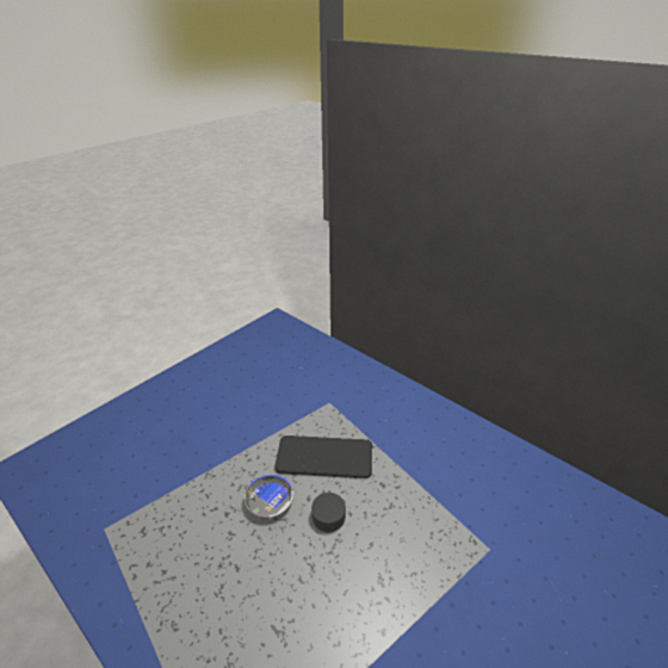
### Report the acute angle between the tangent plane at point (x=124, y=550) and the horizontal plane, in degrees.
0

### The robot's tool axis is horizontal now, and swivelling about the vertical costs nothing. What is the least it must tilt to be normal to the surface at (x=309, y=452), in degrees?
90

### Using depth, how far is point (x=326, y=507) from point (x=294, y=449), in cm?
12.7

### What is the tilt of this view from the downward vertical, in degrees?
53

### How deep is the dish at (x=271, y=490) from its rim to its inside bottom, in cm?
1.3

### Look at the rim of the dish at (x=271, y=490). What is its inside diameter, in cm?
6.6

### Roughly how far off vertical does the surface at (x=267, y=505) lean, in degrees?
90

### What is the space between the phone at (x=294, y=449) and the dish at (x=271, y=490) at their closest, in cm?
1.6

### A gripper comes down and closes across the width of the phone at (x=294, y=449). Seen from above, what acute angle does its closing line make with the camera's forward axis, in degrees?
4

